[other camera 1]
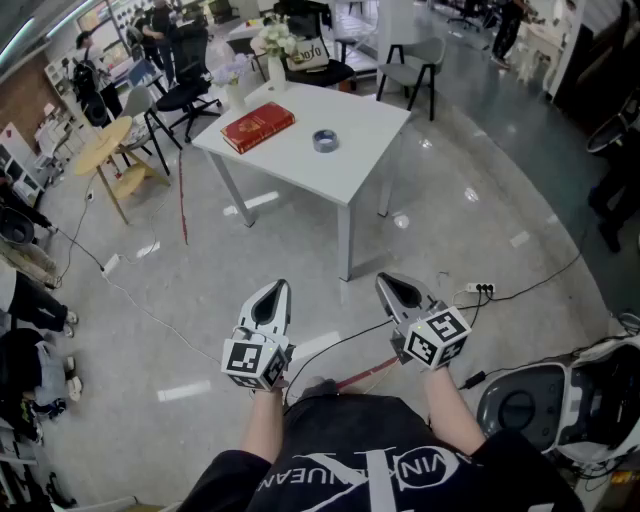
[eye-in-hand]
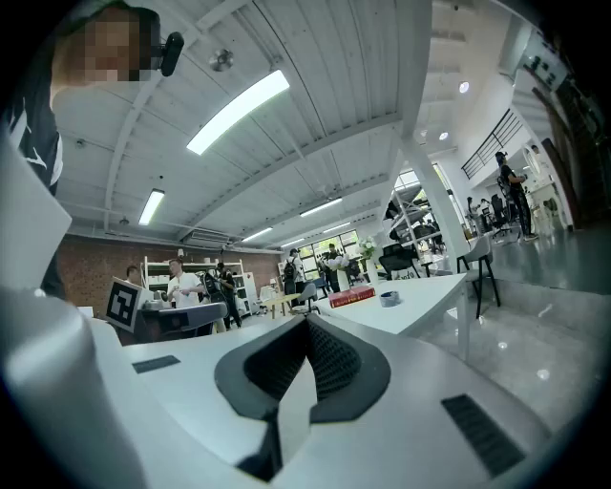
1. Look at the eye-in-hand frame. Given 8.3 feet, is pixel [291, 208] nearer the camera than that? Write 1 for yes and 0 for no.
0
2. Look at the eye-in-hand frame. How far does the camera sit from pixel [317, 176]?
8.9 feet
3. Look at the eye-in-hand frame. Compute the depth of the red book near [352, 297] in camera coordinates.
2.6 feet
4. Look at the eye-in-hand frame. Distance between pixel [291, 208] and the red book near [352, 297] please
12.1 feet
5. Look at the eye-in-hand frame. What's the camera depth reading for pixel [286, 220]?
14.1 feet
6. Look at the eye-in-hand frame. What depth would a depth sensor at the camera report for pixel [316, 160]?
8.1 feet
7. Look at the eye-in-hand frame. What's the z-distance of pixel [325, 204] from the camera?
11.7 feet
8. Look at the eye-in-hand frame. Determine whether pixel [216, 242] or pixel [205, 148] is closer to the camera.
Pixel [205, 148]
